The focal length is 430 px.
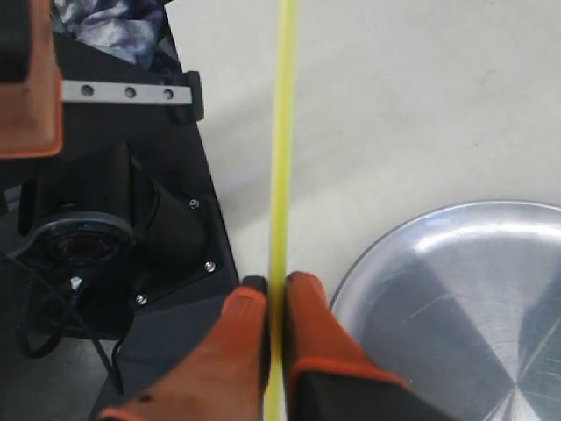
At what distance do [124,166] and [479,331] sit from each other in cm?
28.2

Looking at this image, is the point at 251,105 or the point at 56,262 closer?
the point at 56,262

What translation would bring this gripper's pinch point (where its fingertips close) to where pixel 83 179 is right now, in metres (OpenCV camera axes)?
(-0.130, -0.040, 0.171)

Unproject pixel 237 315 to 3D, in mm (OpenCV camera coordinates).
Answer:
(-9, 26, 91)

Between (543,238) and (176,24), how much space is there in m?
0.560

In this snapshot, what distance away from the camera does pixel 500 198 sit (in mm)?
353

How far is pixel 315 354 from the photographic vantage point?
0.077 m

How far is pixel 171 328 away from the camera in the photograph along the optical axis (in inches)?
15.44

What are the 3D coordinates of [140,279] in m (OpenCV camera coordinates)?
(-0.122, 0.077, 0.382)

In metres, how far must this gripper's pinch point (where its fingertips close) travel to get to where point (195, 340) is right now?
0.294

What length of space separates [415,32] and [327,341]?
18.31 inches

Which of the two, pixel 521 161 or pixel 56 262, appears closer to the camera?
pixel 56 262

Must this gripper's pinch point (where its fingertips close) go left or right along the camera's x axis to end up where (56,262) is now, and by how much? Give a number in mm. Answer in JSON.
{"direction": "left", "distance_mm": 154}

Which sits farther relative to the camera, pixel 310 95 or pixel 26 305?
pixel 310 95

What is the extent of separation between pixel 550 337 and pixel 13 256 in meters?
0.362

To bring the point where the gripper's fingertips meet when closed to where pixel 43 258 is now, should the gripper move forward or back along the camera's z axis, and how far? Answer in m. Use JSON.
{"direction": "forward", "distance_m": 0.174}

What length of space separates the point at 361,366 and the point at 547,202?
0.330 m

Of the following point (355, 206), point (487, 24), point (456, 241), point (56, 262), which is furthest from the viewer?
point (487, 24)

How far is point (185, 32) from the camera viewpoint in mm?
635

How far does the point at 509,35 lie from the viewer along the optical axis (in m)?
0.431

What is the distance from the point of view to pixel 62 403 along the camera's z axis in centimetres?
139.8

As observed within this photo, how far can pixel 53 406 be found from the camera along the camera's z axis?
140.5 centimetres

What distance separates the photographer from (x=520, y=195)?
35.0cm

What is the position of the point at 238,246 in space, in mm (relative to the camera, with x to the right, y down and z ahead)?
(-39, 52, 419)

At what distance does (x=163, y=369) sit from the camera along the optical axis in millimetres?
393

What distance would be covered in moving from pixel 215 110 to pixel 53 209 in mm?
281

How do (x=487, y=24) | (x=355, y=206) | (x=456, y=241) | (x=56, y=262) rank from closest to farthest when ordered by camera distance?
(x=56, y=262)
(x=456, y=241)
(x=355, y=206)
(x=487, y=24)
